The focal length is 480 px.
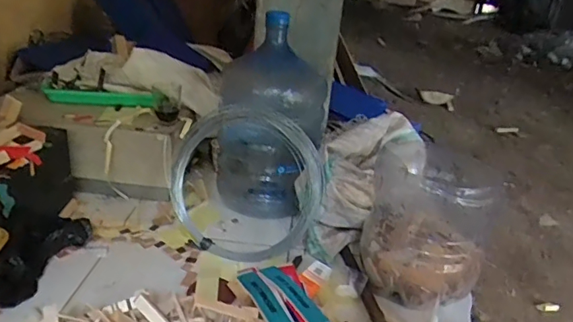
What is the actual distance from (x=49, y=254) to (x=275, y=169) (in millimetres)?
502

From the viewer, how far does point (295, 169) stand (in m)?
1.097

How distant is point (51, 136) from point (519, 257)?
4.149 ft

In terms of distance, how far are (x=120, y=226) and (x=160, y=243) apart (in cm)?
11.0

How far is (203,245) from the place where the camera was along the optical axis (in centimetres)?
106.4

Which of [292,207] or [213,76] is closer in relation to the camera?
[292,207]

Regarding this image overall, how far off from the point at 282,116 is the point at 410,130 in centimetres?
51.6

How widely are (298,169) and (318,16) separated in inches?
14.72

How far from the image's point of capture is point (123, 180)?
1170mm

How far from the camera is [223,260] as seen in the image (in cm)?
104.6

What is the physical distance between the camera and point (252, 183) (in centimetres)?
115.2

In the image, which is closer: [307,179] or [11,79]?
[307,179]

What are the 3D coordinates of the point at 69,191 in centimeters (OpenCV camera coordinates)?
(-52.0, 7.4, 116.1)

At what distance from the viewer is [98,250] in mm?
1027

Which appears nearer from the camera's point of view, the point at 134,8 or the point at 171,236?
the point at 171,236

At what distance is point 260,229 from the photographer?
1.141 m

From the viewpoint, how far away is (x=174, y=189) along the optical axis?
1.086m

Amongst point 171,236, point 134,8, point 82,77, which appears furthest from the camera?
point 134,8

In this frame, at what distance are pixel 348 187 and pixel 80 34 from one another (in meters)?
0.937

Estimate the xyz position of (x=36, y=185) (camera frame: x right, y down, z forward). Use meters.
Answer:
(-0.566, 0.055, 1.098)

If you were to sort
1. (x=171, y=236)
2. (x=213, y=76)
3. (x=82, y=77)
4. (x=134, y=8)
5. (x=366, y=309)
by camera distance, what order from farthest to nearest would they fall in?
1. (x=134, y=8)
2. (x=213, y=76)
3. (x=82, y=77)
4. (x=171, y=236)
5. (x=366, y=309)

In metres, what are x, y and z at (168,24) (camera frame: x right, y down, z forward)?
(-0.381, -0.443, 1.565)

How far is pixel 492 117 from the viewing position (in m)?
2.374
